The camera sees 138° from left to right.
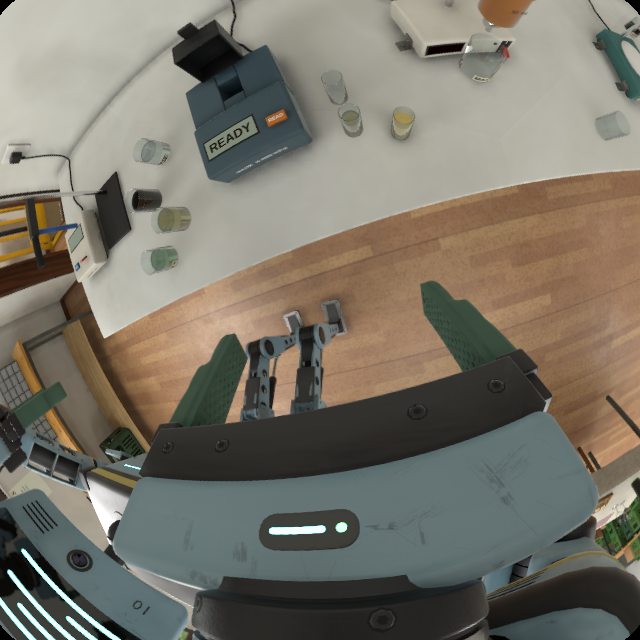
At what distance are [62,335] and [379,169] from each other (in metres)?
3.270

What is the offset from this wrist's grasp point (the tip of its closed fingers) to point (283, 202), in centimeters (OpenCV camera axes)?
(-7.0, -21.0, 28.5)

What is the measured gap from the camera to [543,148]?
29.3 centimetres

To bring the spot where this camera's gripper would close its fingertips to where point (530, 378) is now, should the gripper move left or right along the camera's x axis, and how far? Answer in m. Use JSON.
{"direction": "right", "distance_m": 0.060}

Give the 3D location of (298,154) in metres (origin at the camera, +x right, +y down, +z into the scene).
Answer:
(-0.037, -0.288, 0.402)

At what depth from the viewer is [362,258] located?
1279 mm

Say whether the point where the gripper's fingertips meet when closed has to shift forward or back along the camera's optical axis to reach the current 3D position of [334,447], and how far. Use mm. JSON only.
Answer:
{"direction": "back", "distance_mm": 98}

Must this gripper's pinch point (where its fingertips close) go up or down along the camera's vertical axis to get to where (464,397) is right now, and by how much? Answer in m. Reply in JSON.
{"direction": "down", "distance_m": 0.016}

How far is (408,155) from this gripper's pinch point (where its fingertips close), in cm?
37.6

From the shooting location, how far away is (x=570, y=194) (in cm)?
87.9

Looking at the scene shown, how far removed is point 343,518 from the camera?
0.038m

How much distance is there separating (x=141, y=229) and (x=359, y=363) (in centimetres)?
125.4

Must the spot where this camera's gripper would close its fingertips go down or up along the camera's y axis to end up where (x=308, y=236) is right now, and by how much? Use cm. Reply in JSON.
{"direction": "up", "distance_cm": 14.8}

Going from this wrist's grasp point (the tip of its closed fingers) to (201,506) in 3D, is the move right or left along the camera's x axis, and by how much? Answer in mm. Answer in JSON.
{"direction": "left", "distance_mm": 32}

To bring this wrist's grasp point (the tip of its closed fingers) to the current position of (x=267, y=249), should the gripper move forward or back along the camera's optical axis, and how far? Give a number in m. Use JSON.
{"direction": "forward", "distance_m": 0.322}

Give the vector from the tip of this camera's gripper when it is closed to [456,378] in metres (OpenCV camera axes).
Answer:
(0.029, 0.013, -0.093)

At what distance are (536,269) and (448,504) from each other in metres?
1.576

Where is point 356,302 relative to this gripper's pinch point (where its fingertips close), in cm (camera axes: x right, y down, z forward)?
(18.3, -9.2, 121.1)

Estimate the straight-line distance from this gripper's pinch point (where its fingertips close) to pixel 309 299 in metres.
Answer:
1.264

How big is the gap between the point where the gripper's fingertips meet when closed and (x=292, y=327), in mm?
1296
